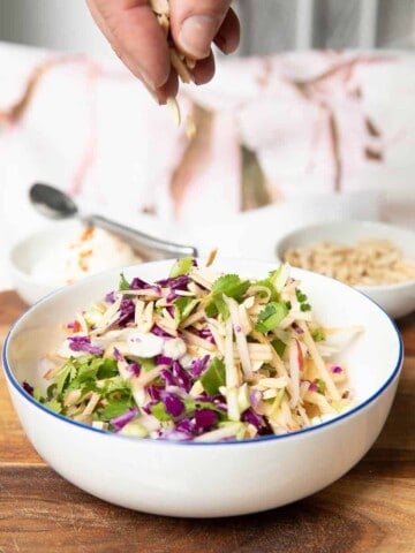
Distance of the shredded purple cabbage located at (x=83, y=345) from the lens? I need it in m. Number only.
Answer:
0.685
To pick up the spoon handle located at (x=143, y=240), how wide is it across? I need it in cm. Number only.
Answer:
1.4
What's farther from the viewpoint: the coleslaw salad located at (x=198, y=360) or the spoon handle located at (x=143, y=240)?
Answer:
spoon handle
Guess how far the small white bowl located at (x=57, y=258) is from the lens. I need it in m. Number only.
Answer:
0.890
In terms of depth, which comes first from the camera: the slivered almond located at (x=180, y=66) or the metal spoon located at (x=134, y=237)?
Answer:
slivered almond
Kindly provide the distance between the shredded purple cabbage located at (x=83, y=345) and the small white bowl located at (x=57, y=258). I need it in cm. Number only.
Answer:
21.4
